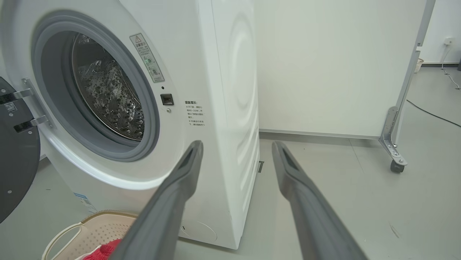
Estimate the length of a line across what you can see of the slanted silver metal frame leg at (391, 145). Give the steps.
Real size ~ 24.9 cm
Edges: (387, 114), (396, 172)
Apparent size = sqrt((396 - 387)**2 + (172 - 114)**2) = 59 px
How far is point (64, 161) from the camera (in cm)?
50.3
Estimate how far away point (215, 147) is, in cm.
31.5
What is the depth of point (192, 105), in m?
0.285
